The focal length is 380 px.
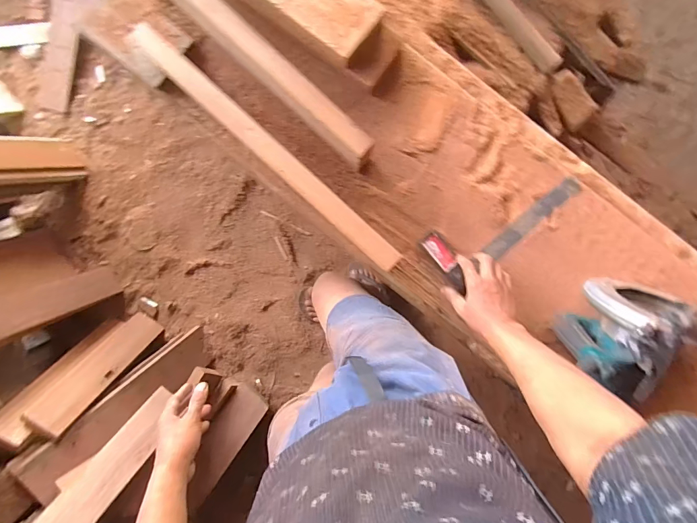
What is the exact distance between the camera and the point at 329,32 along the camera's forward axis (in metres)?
0.622

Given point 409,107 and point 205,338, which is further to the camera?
point 205,338

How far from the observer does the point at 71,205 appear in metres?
1.317

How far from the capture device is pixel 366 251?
629 millimetres

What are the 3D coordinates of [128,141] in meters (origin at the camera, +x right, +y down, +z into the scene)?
(-0.784, -0.430, 1.296)

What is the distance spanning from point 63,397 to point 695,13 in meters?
2.651

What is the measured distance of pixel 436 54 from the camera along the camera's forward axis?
0.710 metres

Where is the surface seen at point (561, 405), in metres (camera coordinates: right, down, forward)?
(0.227, 0.152, 0.421)

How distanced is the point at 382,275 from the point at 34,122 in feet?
4.420

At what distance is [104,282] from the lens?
4.375 feet

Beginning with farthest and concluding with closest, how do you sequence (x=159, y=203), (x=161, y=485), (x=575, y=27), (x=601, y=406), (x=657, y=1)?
(x=657, y=1)
(x=159, y=203)
(x=575, y=27)
(x=161, y=485)
(x=601, y=406)

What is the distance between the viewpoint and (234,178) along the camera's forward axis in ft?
4.286

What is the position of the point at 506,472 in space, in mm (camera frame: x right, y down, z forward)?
(157, 210, 398)

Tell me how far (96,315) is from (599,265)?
1.507 m

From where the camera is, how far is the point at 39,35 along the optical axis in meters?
1.185

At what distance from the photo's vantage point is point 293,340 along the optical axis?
4.470 feet

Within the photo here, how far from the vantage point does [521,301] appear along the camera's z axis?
721 mm

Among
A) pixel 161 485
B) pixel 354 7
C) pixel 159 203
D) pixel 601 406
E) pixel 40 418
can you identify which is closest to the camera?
pixel 601 406

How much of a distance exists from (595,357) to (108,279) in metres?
1.454

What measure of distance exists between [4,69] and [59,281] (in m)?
0.760

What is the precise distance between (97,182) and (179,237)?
34.0 centimetres

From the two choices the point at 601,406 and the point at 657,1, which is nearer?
the point at 601,406

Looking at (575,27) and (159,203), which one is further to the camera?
(159,203)
